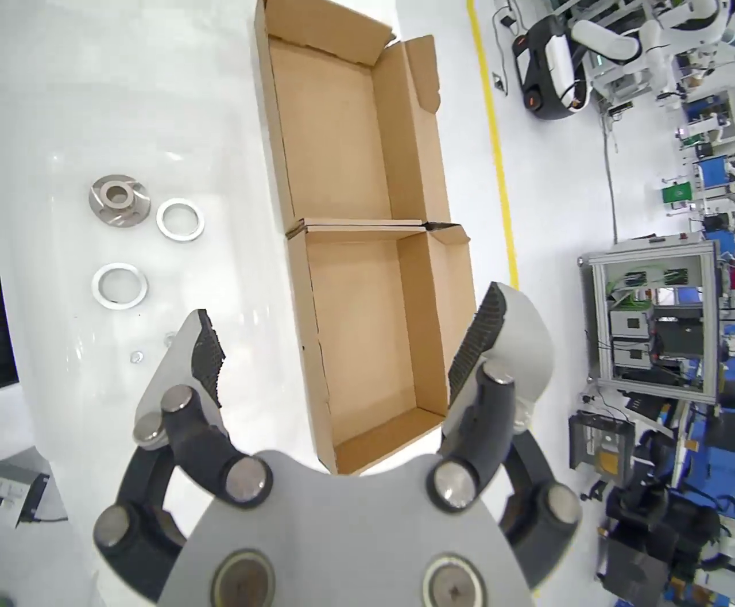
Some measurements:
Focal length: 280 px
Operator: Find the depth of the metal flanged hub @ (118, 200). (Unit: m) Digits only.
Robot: 0.285
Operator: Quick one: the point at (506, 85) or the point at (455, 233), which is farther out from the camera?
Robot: point at (506, 85)
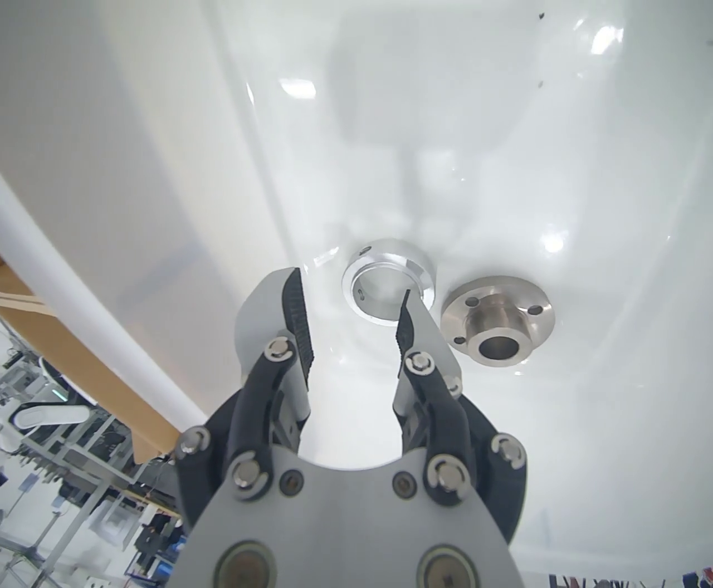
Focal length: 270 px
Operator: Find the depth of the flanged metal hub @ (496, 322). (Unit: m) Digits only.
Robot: 0.126
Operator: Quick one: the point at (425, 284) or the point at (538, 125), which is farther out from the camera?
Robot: point at (425, 284)
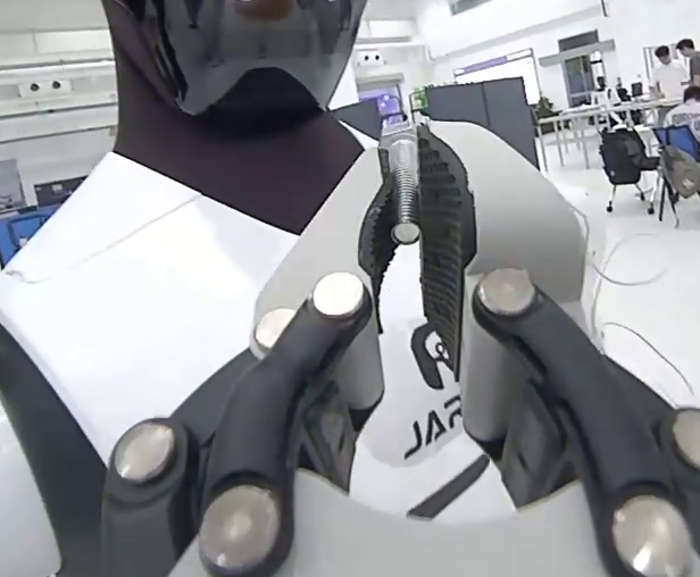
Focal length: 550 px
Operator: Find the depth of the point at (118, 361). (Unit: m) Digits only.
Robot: 0.260
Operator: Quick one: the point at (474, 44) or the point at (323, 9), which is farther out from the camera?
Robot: point at (474, 44)
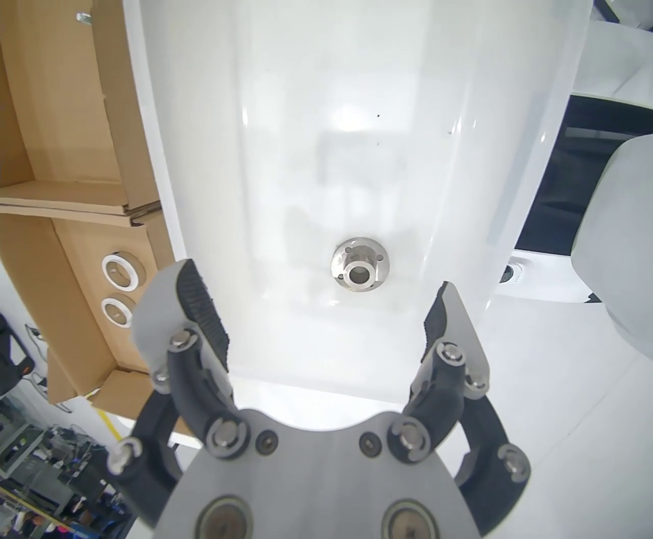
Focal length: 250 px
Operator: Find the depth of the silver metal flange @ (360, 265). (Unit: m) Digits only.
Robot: 0.217
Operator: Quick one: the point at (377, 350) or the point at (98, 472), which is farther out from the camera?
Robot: point at (98, 472)
